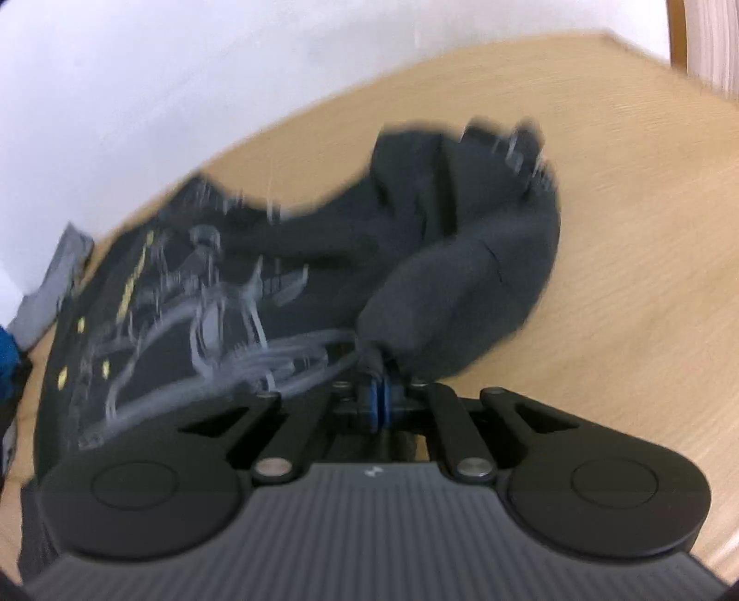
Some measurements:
i need the depth for point column 454, row 411
A rough figure will do.
Answer: 86 mm.
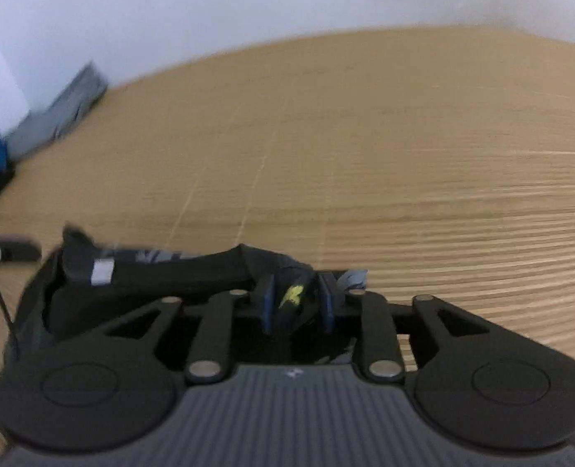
i need the depth for point column 264, row 426
A rough figure will do.
Answer: 47 mm.
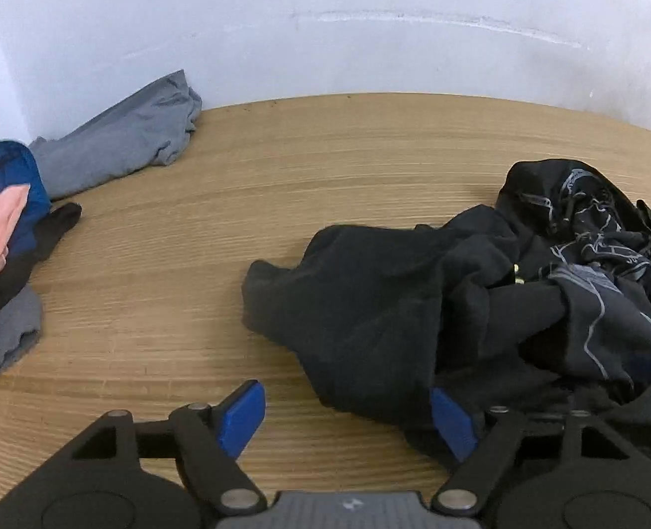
i need the depth for point column 80, row 211
A rough figure will do.
Answer: 445 mm.
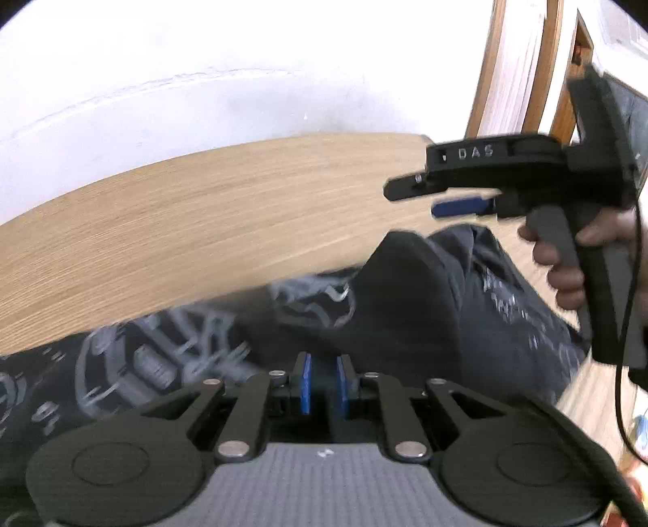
i need the depth for point column 329, row 119
A rough figure will do.
Answer: 703 mm.
